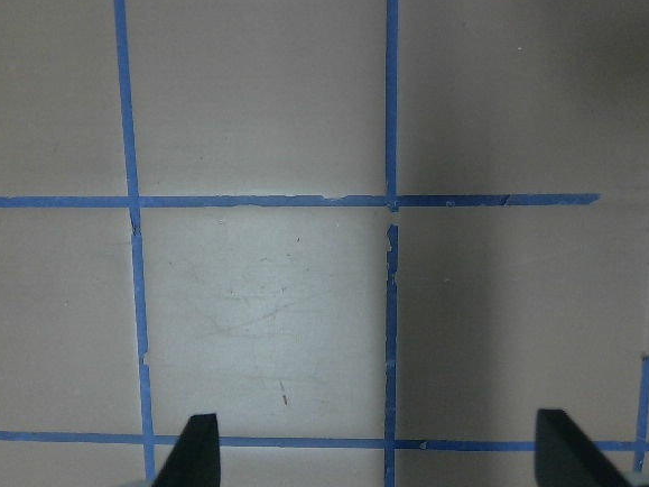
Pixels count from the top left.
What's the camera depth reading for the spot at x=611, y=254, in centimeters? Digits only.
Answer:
46.7
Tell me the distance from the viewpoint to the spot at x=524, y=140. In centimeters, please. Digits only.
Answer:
45.5
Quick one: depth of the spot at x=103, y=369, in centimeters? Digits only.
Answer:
51.3
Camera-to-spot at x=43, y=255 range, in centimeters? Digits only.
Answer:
49.7
